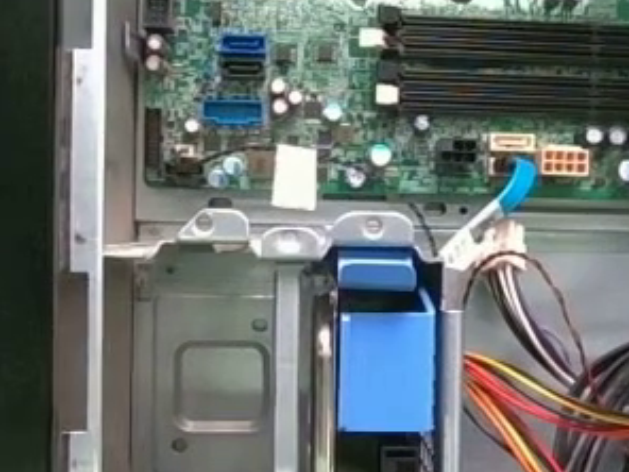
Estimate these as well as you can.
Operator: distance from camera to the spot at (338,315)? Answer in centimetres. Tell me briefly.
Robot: 18.6 centimetres, roughly.
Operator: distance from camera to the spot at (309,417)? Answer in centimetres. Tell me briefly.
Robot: 19.1 centimetres, roughly.
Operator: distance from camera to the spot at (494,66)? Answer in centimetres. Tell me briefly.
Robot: 32.0 centimetres, roughly.
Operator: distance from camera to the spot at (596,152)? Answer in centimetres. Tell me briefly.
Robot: 32.2 centimetres, roughly.
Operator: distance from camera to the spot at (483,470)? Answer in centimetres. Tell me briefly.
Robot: 33.7 centimetres, roughly.
